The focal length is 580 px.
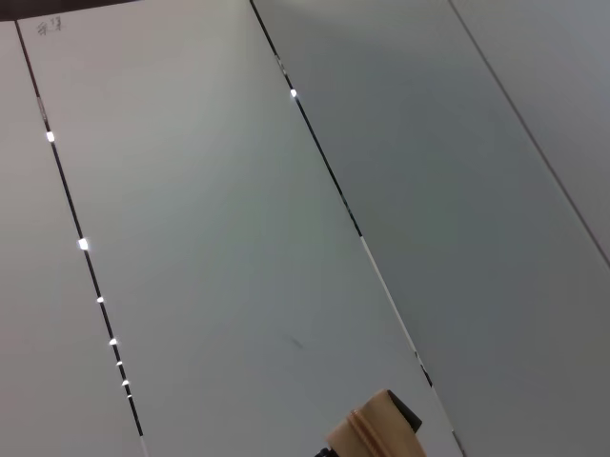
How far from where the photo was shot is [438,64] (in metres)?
0.703

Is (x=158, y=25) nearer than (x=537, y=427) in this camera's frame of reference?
No

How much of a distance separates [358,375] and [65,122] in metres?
0.606

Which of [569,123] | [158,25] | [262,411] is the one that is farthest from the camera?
[158,25]

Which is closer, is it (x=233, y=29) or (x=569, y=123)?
(x=569, y=123)

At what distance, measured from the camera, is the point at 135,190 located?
90.1 cm

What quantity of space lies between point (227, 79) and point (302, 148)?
0.182m

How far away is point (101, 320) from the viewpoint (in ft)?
2.683

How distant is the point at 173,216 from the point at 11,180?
0.240 m

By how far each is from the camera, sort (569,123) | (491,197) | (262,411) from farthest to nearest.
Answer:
1. (262,411)
2. (491,197)
3. (569,123)

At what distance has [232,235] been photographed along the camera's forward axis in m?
0.906

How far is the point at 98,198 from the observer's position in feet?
2.901

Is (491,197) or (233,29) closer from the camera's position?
(491,197)

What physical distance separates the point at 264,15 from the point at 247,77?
0.128 meters

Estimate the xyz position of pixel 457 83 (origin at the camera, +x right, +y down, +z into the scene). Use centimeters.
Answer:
(17.3, -17.3, 68.5)

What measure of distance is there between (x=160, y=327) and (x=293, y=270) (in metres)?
0.215

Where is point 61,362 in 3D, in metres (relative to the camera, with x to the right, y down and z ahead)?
(-0.337, 0.179, 0.787)

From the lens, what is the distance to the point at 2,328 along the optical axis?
0.787m

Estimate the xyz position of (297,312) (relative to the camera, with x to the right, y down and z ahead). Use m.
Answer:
(-0.021, 0.128, 0.883)

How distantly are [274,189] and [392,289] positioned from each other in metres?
0.252

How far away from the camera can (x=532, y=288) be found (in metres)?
0.670

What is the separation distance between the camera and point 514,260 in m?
0.683

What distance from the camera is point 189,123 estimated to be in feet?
3.171
